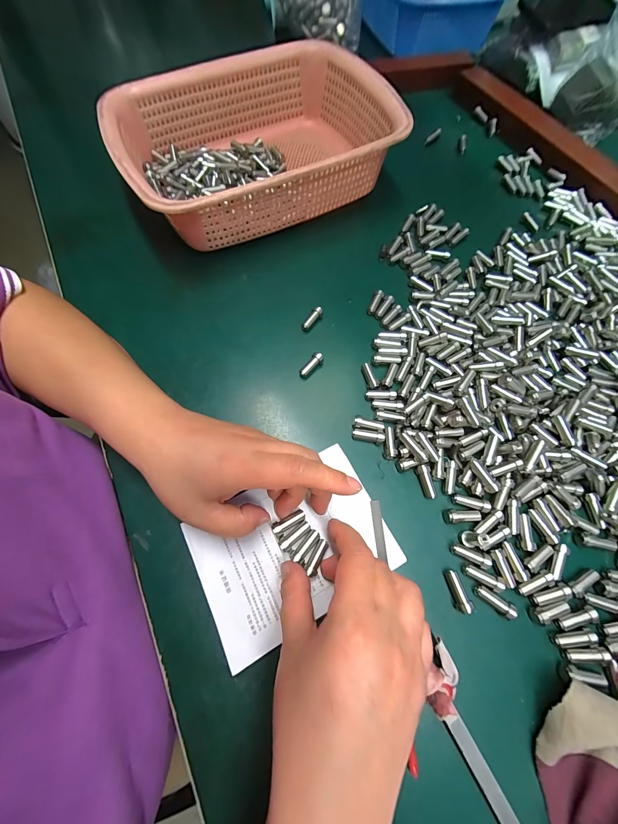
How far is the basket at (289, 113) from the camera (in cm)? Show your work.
Opposite edges: (124, 178), (405, 103)
Actual span ≈ 33.7 cm
Span in pixels = sqrt((405 - 124)^2 + (178 - 103)^2) = 291 px
Focal length ≈ 300 px
Distance from the camera = focal length * actual span / span in pixels = 300 * 33.7 / 291 = 34.7 cm
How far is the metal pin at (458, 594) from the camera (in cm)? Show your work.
Opposite edges: (446, 569), (468, 615)
Actual span ≈ 3.7 cm
Span in pixels = sqrt((468 - 446)^2 + (615 - 569)^2) = 51 px
Distance from the camera = focal length * actual span / span in pixels = 300 * 3.7 / 51 = 21.8 cm
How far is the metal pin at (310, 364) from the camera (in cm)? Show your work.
Opposite edges: (321, 353), (301, 378)
Actual span ≈ 3.0 cm
Span in pixels = sqrt((321 - 301)^2 + (378 - 353)^2) = 32 px
Distance from the camera = focal length * actual span / span in pixels = 300 * 3.0 / 32 = 28.1 cm
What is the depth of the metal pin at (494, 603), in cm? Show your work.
Opposite edges: (475, 588), (517, 617)
Actual span ≈ 3.6 cm
Span in pixels = sqrt((517 - 475)^2 + (617 - 588)^2) = 51 px
Distance from the camera = focal length * actual span / span in pixels = 300 * 3.6 / 51 = 21.2 cm
